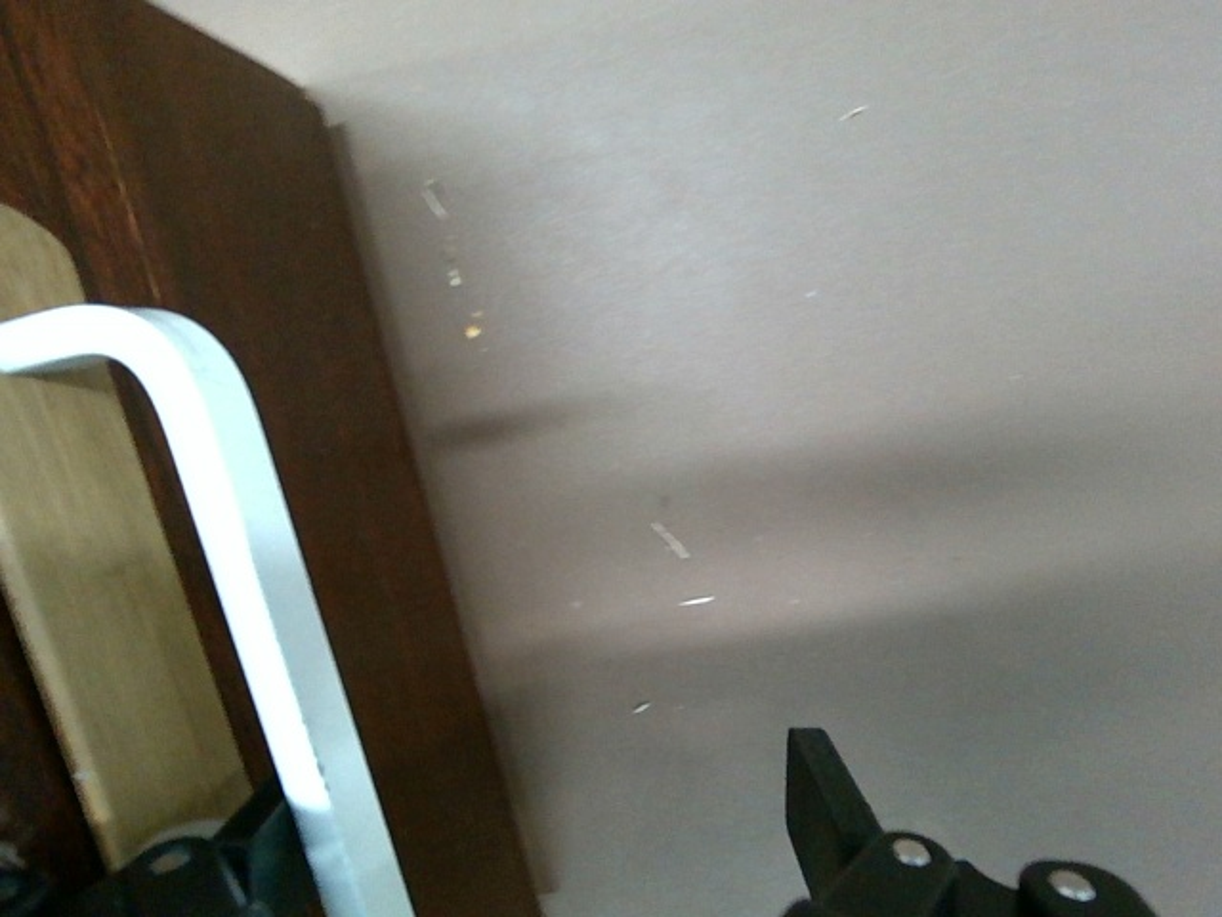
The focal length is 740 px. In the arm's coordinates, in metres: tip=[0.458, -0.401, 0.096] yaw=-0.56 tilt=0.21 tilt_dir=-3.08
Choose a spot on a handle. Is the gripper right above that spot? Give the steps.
Handle: at (210, 516)
Where the gripper would land: (638, 578)
Gap right in the picture ~ -0.046 m
Gap up in the picture ~ 0.064 m
Picture right, in the arm's axes = (cos(yaw), sin(yaw)) = (cos(-0.56), sin(-0.56)) = (0.847, -0.531)
Picture up, in the arm's axes = (-sin(yaw), cos(yaw)) = (0.531, 0.847)
Move = gap right * picture right + gap up * picture up = -0.046 * (0.847, -0.531) + 0.064 * (0.531, 0.847) = (-0.005, 0.079) m
Goal = tip + move = (0.458, -0.401) + (-0.005, 0.079) = (0.453, -0.322) m
Length of the move = sqrt((-0.005)**2 + 0.079**2) = 0.079 m
Lined up (within 0.02 m)? 0.079 >= 0.02, so no
